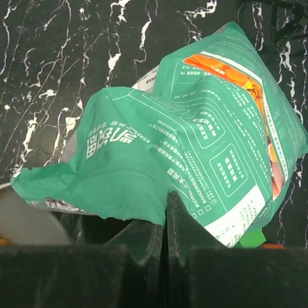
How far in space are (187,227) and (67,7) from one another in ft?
1.364

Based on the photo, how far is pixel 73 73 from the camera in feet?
1.320

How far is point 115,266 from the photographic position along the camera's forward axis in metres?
0.032

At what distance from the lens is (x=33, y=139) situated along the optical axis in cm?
38.0

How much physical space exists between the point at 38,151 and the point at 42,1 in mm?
209

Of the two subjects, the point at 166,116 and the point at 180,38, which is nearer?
the point at 166,116

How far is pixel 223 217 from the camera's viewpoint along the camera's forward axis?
0.164 m

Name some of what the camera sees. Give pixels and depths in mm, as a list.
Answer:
- bag (213,143): 169 mm

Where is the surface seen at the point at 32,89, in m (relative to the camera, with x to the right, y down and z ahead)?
(-0.161, -0.085, 0.387)

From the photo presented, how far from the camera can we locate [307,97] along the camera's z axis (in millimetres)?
489

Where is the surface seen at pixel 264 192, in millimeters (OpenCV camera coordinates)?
(72, 25, 182)

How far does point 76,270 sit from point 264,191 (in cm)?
17.2

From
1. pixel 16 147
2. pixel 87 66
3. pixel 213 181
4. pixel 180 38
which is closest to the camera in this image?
pixel 213 181

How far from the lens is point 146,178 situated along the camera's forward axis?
127 mm

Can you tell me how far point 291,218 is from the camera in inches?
17.72

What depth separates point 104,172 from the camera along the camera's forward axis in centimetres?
13.7

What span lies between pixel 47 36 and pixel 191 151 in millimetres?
333

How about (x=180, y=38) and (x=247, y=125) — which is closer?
(x=247, y=125)
